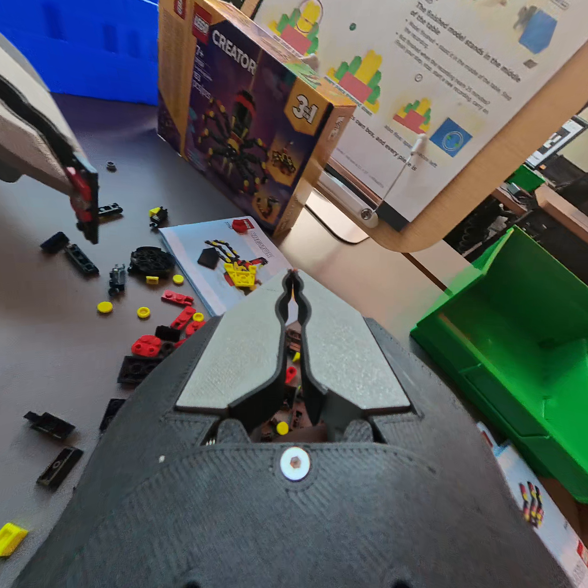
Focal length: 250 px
Q1. Is the loose bricks at (x=152, y=337) more in the foreground than the point at (x=571, y=75)? Yes or no?
A1. yes

Q2. Guess how far the small black-and-red assembly at (x=84, y=197) is from the lens. Use centimeters.
A2. 12.7

Q3. Which one is farther, camera-wise: the point at (x=336, y=365) or the point at (x=577, y=172)?
A3. point at (x=577, y=172)

Q4. Give the depth of the point at (x=90, y=488) relative to the camera. Use centimeters.
A4. 4.9

